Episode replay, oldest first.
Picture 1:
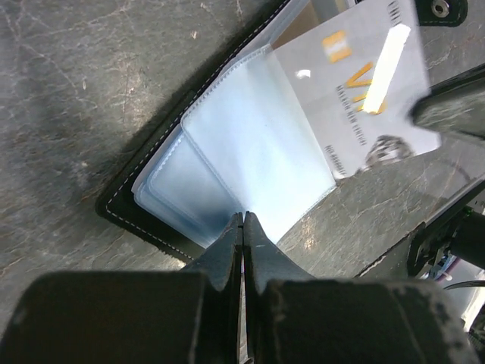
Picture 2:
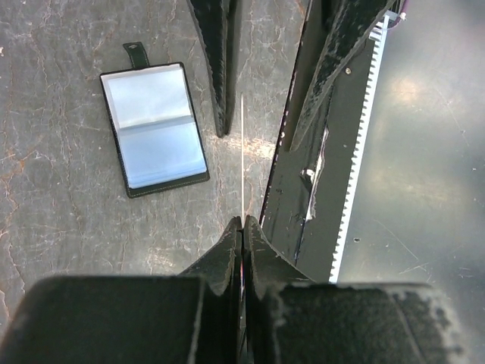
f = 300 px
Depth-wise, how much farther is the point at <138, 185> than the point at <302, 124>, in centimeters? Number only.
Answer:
25.1
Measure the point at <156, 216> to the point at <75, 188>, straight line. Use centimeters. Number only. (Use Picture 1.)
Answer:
3.2
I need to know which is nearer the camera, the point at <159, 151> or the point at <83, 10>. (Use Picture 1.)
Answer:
point at <83, 10>
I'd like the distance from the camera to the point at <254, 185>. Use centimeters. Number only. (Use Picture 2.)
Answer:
40.4
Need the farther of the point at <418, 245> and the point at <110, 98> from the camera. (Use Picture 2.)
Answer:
point at <418, 245>
